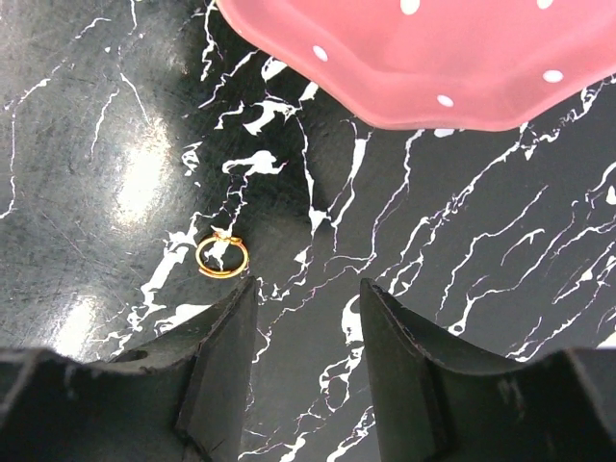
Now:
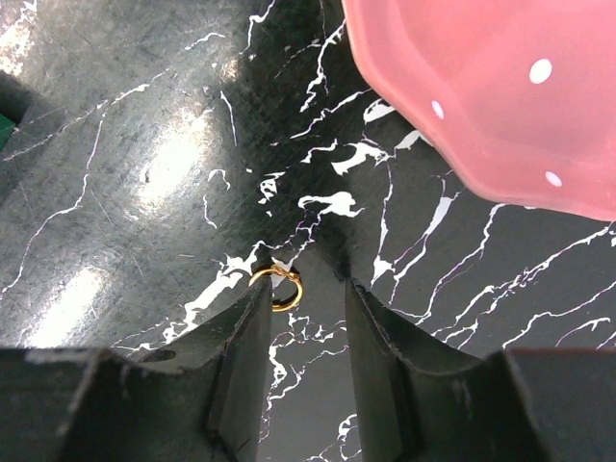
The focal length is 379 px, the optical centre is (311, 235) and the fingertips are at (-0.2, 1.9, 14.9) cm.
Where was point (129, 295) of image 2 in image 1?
[85, 287]
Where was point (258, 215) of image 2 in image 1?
[187, 187]
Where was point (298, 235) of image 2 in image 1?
[230, 200]
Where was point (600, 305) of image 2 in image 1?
[531, 218]
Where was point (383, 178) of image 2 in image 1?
[296, 131]
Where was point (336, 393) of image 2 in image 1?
[307, 346]
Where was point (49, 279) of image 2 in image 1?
[3, 286]
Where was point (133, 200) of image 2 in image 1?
[64, 194]
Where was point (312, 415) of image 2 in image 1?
[289, 373]
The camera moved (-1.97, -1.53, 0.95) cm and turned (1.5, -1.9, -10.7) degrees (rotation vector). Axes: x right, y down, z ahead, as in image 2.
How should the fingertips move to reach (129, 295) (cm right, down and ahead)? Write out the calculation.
Match in image 1: (85, 287)
Lens distortion: small
Without the rotation = (85, 287) rotated by (-1.5, 1.9, 10.7) degrees = (95, 255)
Parallax in y = 255 - 295 = -40 px
Pixels from centre = 255 - 235 = 20 px
Depth = (focal length · move down - pixels from centre · move ahead) / parallax = (379 · (-1.53) - 20 · 0.95) / (-40) = (-579.87 - 19) / (-40) = -598.87 / (-40) = 15.0 cm
Right of the camera = (x - centre x) · depth / focal length = (129 - 311) · 15.0 / 379 = -7.2 cm
Down from the camera = (y - centre y) · depth / focal length = (295 - 235) · 15.0 / 379 = 2.4 cm
Offset = (right, down, depth) - fingertips = (-7.2, 2.4, 15.0) - (-0.2, 1.9, 14.9) = (-7.0, 0.5, 0.1) cm
Between the fingers? no
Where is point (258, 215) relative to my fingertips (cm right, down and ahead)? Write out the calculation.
Match in image 1: (187, 187)
Lens distortion: small
Without the rotation = (187, 187) rotated by (-1.5, 1.9, 10.7) degrees = (211, 177)
Parallax in x = 211 - 258 = -47 px
Pixels from centre = 211 - 311 = -100 px
Depth = (focal length · move right - pixels from centre · move ahead) / parallax = (379 · (-1.97) - (-100) · 0.95) / (-47) = (-746.63 - (-95)) / (-47) = -651.63 / (-47) = 13.9 cm
Right of the camera = (x - centre x) · depth / focal length = (258 - 311) · 13.9 / 379 = -1.9 cm
Down from the camera = (y - centre y) · depth / focal length = (215 - 235) · 13.9 / 379 = -0.7 cm
Offset = (right, down, depth) - fingertips = (-1.9, -0.7, 13.9) - (-0.2, 1.9, 14.9) = (-1.7, -2.6, -1.0) cm
Between the fingers? no
